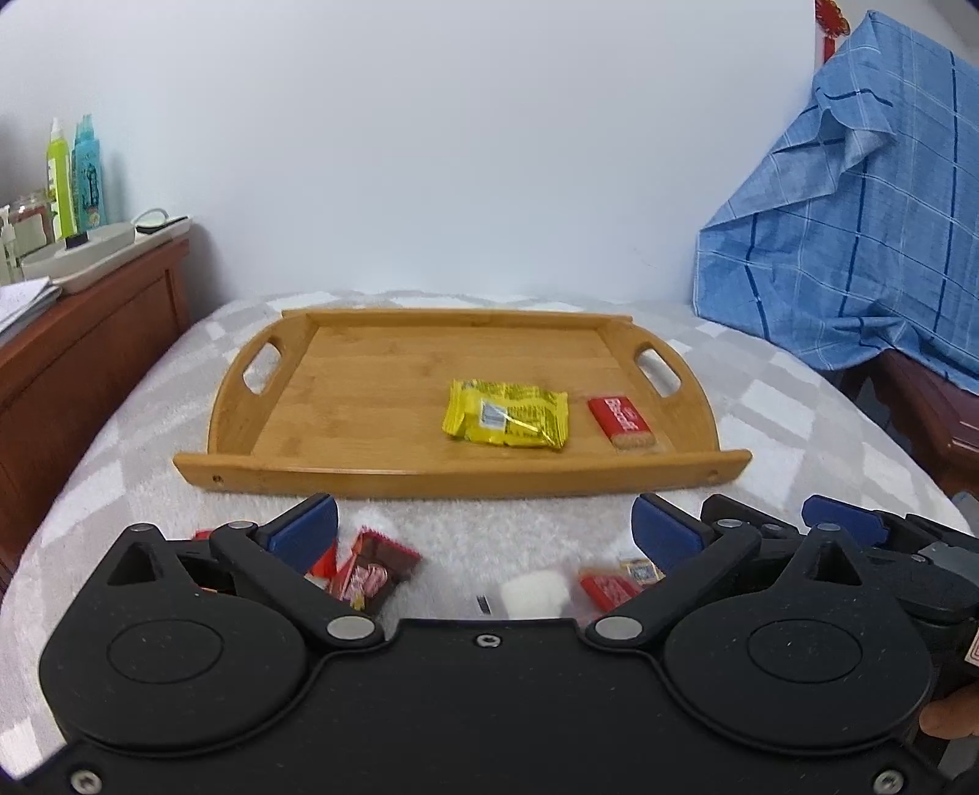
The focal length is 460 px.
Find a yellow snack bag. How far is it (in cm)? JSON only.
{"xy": [514, 415], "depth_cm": 31.4}
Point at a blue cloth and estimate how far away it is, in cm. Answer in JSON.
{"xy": [844, 252], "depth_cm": 59.3}
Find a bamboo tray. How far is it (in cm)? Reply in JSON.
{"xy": [348, 412], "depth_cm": 33.2}
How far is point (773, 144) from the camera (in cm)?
60.7
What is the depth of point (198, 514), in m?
0.243
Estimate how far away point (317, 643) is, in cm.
5.8
